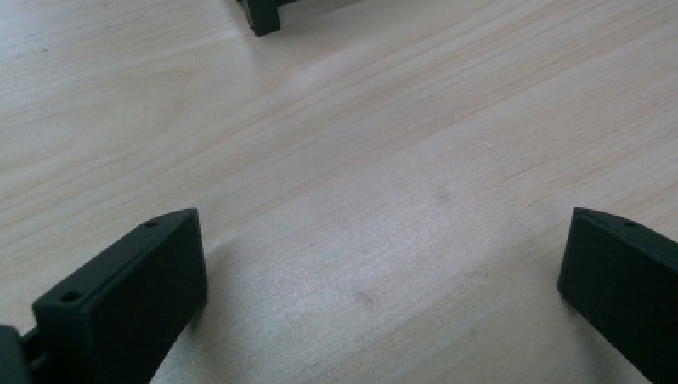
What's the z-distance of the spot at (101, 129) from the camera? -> That's 15.5 cm.
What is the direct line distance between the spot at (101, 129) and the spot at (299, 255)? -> I get 10.2 cm.
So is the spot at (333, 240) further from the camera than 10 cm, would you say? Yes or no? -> yes
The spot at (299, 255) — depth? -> It's 13.0 cm away.
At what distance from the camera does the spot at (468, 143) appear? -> 15.0 cm, roughly.
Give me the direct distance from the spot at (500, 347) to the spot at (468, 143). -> I'd say 7.7 cm.
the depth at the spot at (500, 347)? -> The spot at (500, 347) sits about 11.5 cm away.
